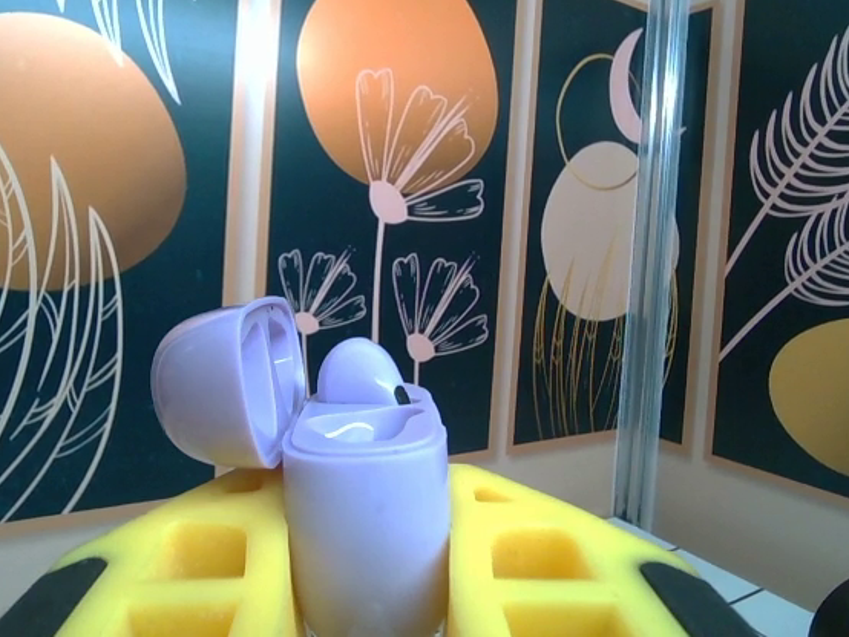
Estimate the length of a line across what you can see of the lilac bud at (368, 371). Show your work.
True span ≈ 1.1 cm
Edge pixels: (320, 370), (396, 372)
Span in pixels = √((396 - 320)² + (372 - 370)²) = 76 px
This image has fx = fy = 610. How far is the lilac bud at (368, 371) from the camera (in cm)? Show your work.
Depth = focal length · true span / span in pixels = 610 · 1.1 / 76 = 8.8 cm
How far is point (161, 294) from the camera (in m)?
0.555
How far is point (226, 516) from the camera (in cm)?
7.0
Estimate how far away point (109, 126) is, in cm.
52.5
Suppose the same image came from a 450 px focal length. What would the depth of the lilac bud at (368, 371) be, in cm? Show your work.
Depth = focal length · true span / span in pixels = 450 · 1.1 / 76 = 6.5 cm
